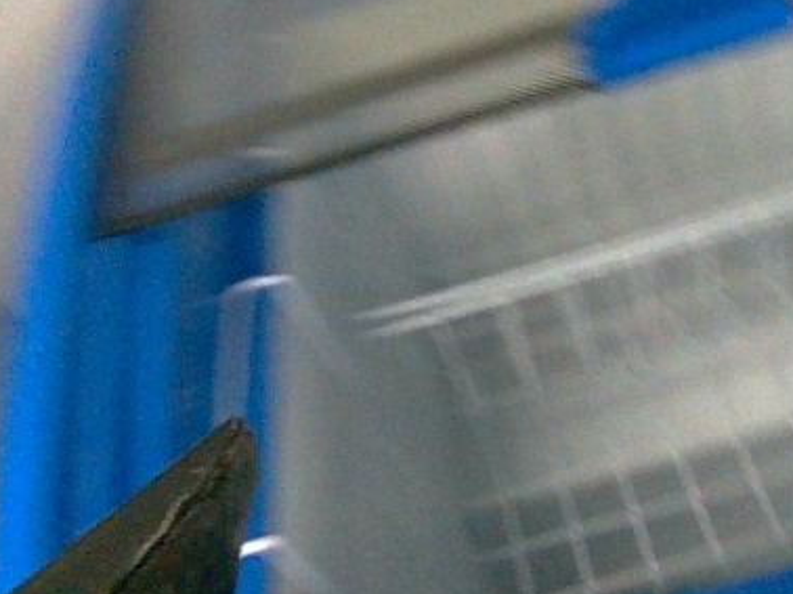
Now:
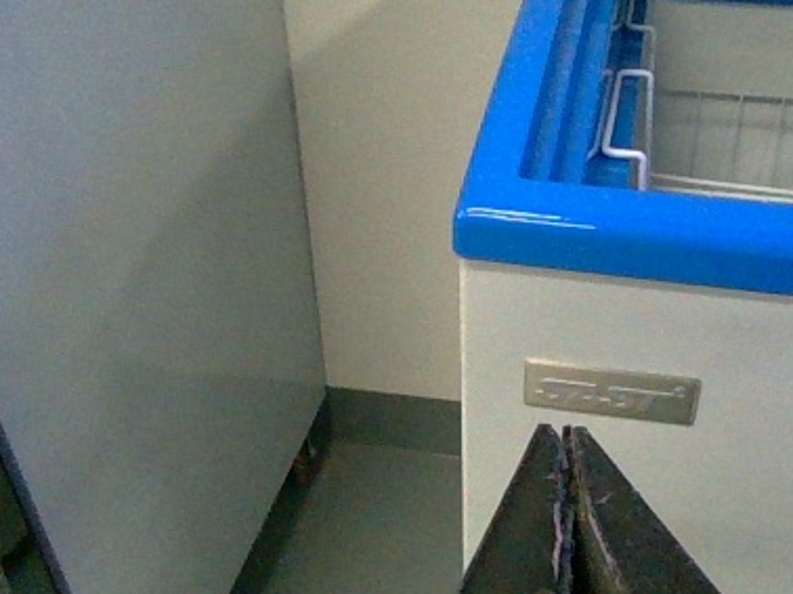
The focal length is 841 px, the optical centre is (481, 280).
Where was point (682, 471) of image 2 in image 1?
out of view
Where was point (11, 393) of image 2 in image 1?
out of view
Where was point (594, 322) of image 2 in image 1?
out of view
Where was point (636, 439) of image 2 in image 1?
out of view
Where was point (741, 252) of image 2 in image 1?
out of view
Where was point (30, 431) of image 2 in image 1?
out of view
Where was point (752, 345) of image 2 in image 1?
out of view
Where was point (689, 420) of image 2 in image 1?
out of view
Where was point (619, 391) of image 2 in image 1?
out of view
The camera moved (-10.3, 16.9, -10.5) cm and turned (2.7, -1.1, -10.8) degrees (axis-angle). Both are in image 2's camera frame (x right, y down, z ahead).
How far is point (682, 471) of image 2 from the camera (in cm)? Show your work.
Same point in image 1: out of view, so can't triangulate
Depth ≈ 36.2 cm
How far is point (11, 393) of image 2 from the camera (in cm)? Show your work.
Same point in image 1: out of view, so can't triangulate
Depth ≈ 54.7 cm
